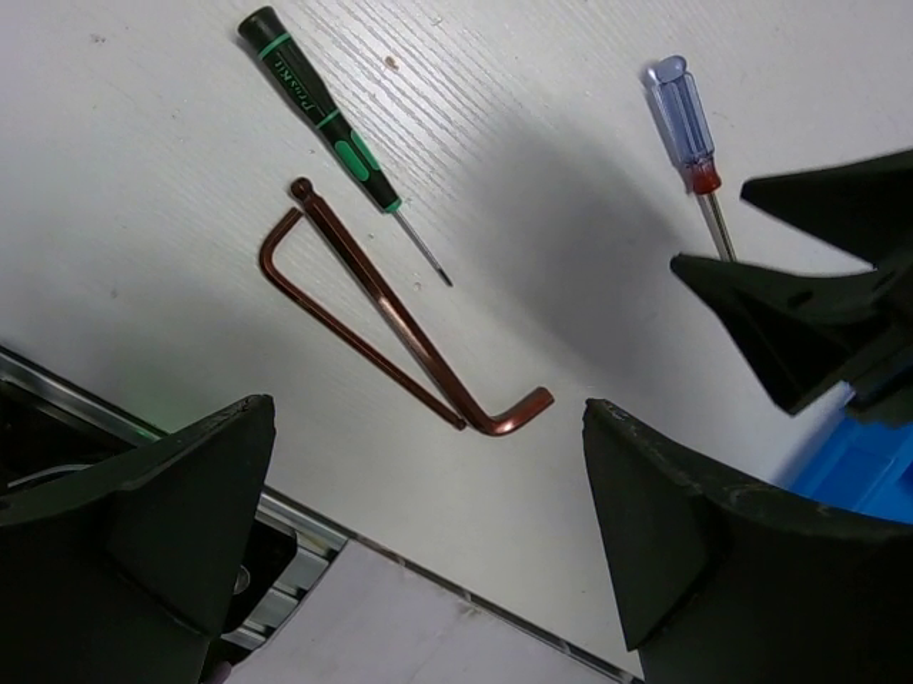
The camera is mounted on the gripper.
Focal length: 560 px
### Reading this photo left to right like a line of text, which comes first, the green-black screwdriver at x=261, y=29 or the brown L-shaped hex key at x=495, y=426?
the green-black screwdriver

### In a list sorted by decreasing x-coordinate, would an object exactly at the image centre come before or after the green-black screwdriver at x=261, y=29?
before

